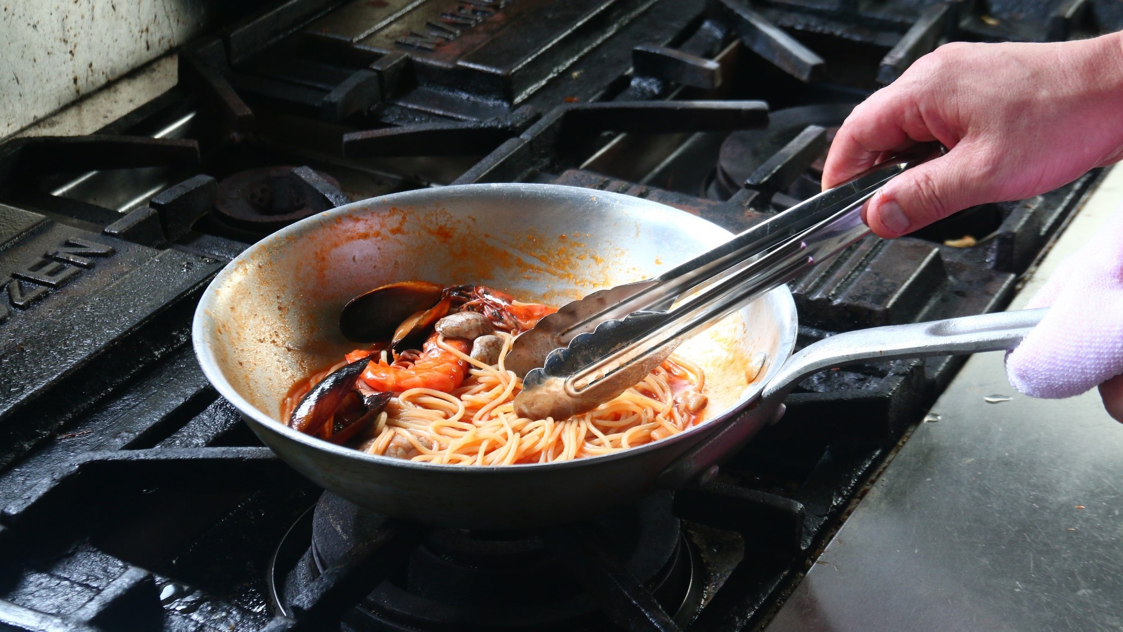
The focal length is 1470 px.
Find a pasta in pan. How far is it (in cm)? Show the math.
Pixel: (494, 415)
Edges: (282, 408), (699, 412)
Span in pixels = √((699 - 282)² + (412 - 408)²) = 417 px
True span ≈ 19.1 cm
Depth = focal length · true span / span in pixels = 1470 · 19.1 / 417 = 67.3 cm
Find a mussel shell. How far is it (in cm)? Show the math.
Pixel: (386, 309)
Edges: (339, 330), (442, 286)
Span in pixels = √((442 - 339)² + (330 - 286)²) = 112 px
True span ≈ 5.4 cm
Depth = focal length · true span / span in pixels = 1470 · 5.4 / 112 = 70.9 cm
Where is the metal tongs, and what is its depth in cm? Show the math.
Pixel: (701, 292)
Edges: (515, 397), (933, 154)
Span in pixels = √((933 - 515)² + (397 - 154)²) = 484 px
True span ≈ 20.7 cm
Depth = focal length · true span / span in pixels = 1470 · 20.7 / 484 = 62.9 cm
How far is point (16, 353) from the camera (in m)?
0.669
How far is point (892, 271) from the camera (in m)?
0.749
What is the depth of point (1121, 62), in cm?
62.9
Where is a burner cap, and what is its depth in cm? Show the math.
Pixel: (269, 198)
Edges: (214, 203), (338, 188)
Span in pixels = √((338 - 214)² + (203 - 188)²) = 125 px
True span ≈ 7.1 cm
Depth = focal length · true span / span in pixels = 1470 · 7.1 / 125 = 83.5 cm
